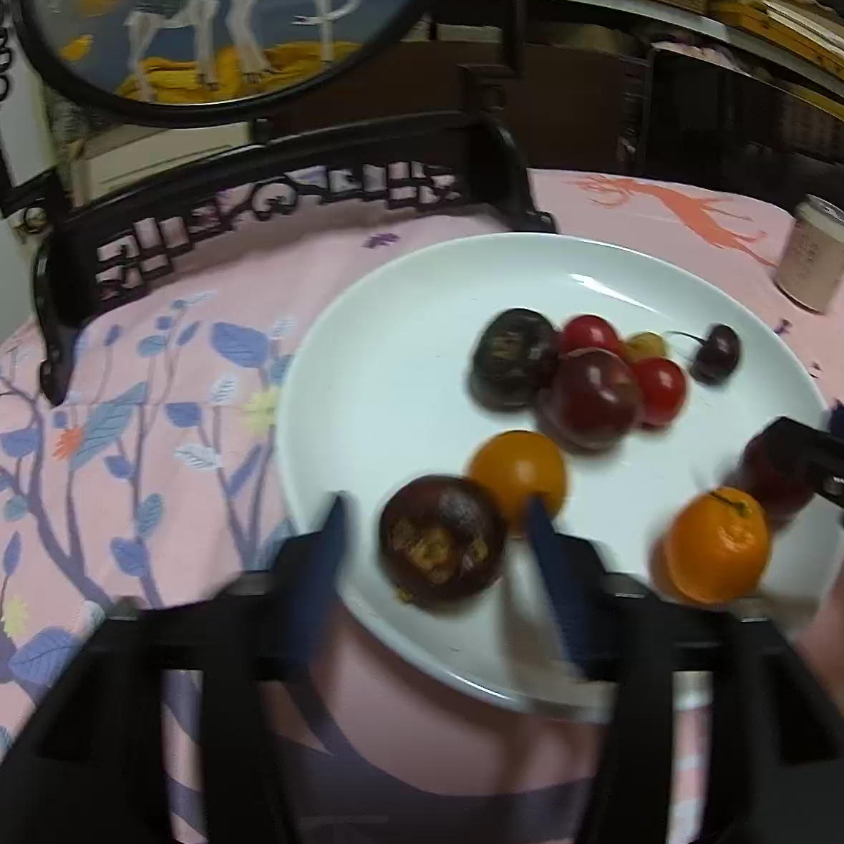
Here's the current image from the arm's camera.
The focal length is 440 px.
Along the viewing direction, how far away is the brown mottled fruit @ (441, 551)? The brown mottled fruit @ (441, 551) is at a depth of 4.6 inches.
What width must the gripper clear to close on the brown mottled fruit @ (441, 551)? Width-wise, the brown mottled fruit @ (441, 551) comes in at 1.5 inches.
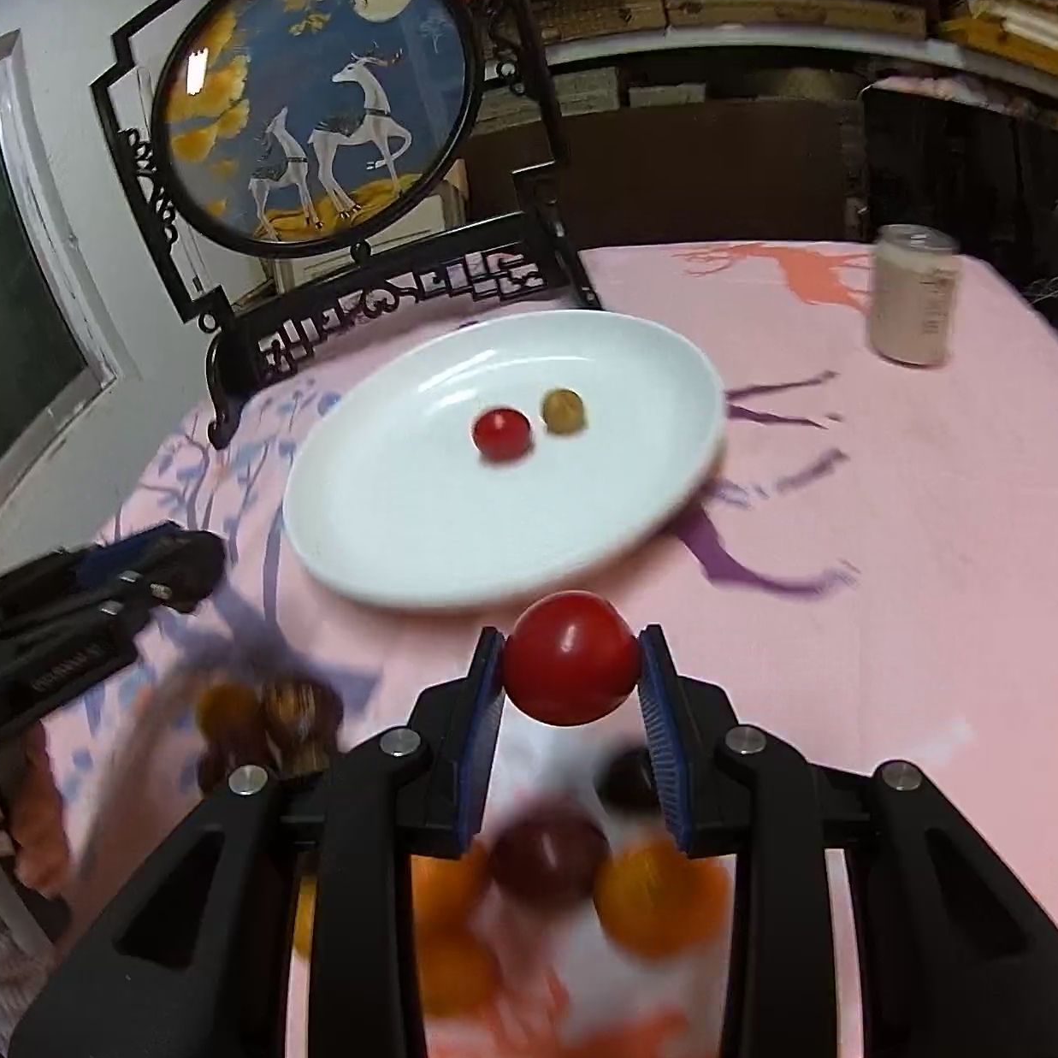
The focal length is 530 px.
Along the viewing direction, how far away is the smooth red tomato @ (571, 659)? The smooth red tomato @ (571, 659) is at a depth of 4.2 inches.
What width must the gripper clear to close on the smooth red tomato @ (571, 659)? Width-wise, the smooth red tomato @ (571, 659) comes in at 1.2 inches.
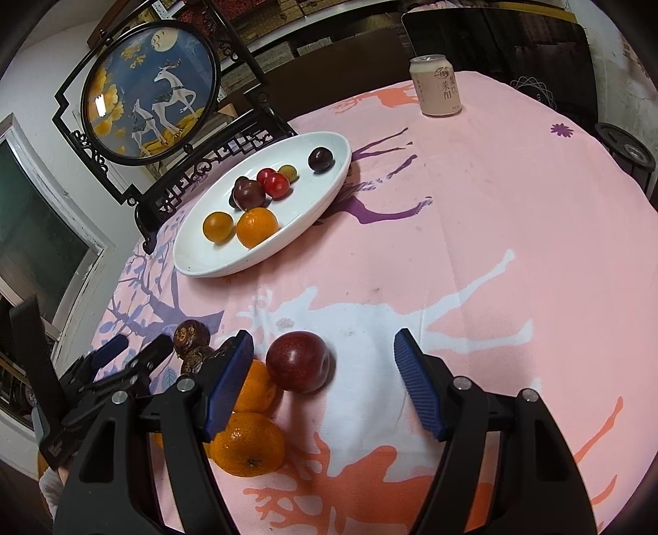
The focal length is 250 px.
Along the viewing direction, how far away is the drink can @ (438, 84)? The drink can @ (438, 84) is at a depth of 9.8 inches.
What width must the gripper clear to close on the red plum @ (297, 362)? Width-wise, the red plum @ (297, 362) comes in at 1.5 inches.
